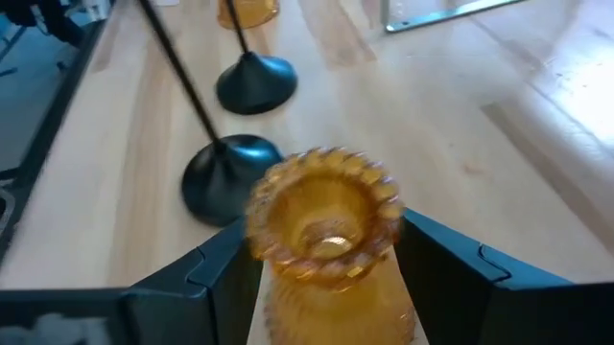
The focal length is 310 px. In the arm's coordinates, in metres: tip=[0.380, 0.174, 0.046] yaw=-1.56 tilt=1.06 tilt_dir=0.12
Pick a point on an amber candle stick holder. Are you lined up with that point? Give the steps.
Amber candle stick holder: pixel (321, 225)
Going straight down, the gripper lands at: (336, 225)
Gap right in the picture ≈ -0.003 m
Gap up in the picture ≈ -0.010 m
Picture right, in the arm's axes = (cos(yaw), sin(yaw)) = (cos(-1.56), sin(-1.56)) = (0.011, -1.000)
Picture up, in the arm's axes = (-sin(yaw), cos(yaw)) = (1.000, 0.011)
Move = gap right · picture right + gap up · picture up = -0.003 · (0.011, -1.000) + (-0.010) · (1.000, 0.011) = (-0.010, 0.003) m
Goal = tip + move = (0.380, 0.174) + (-0.010, 0.003) = (0.370, 0.177) m
Length of the move = √((-0.010)² + 0.003²) = 0.010 m
Lined up (within 0.02 m)? 0.010 < 0.02, so yes
